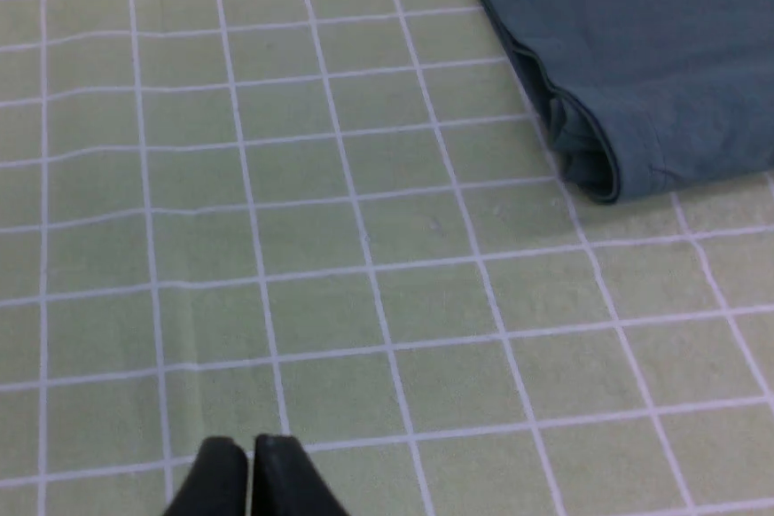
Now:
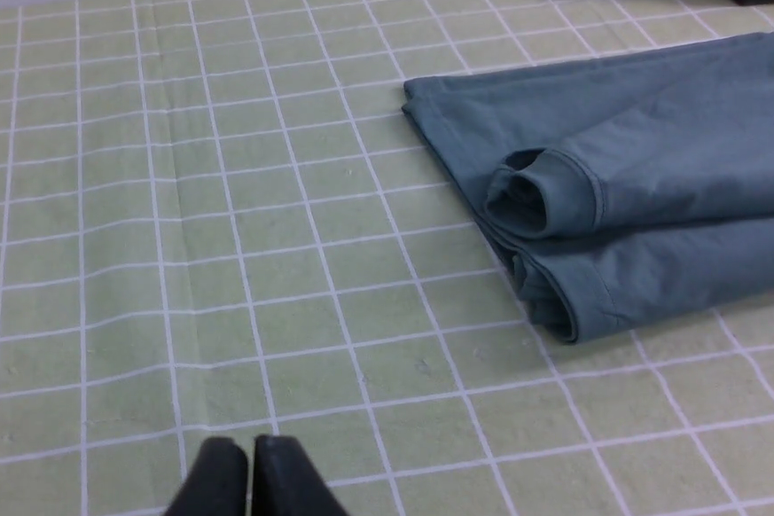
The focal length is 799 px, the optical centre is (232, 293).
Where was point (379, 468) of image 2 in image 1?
[378, 339]
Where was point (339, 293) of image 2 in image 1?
[344, 135]
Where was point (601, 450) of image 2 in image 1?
[626, 330]
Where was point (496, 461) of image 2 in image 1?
[509, 337]
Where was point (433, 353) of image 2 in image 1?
[449, 211]
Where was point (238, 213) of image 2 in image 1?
[231, 31]
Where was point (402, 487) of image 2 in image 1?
[402, 361]
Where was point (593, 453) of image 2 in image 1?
[617, 333]
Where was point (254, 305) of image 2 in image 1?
[245, 144]
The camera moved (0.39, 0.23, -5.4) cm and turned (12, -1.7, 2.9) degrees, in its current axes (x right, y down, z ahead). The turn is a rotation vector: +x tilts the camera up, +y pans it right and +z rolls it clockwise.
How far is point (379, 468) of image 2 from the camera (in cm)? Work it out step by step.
Same point in image 1: (378, 339)
Lens distortion: small
Corrected for the turn = (378, 339) rotated by (-12, 1.7, -2.9) degrees = (415, 504)
Shift in x = 415 − 379 = 36 px
Pixels from centre = 415 − 232 = 183 px
Depth = (focal length × move right − pixels from centre × move ahead) ÷ shift = (799 × 0.39 − 183 × (-5.4)) ÷ 36 = (311.61 − (-988.2)) ÷ 36 = 1299.81 ÷ 36 = 36.1 cm
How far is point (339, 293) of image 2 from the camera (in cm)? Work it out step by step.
Same point in image 1: (344, 135)
Lens distortion: small
Corrected for the turn = (344, 135) rotated by (-12, 1.7, -2.9) degrees = (362, 298)
Shift in x = 362 − 339 = 23 px
Pixels from centre = 362 − 232 = 130 px
Depth = (focal length × move right − pixels from centre × move ahead) ÷ shift = (799 × 0.39 − 130 × (-5.4)) ÷ 23 = (311.61 − (-702)) ÷ 23 = 1013.61 ÷ 23 = 44.1 cm
